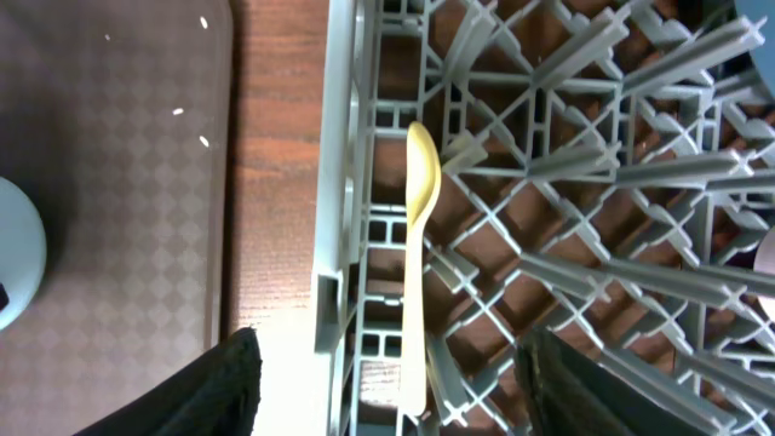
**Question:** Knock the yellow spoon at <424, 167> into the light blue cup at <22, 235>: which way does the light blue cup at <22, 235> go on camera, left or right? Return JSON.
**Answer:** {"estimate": "left"}

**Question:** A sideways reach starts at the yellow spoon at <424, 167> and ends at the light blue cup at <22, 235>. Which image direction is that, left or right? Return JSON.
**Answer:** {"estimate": "left"}

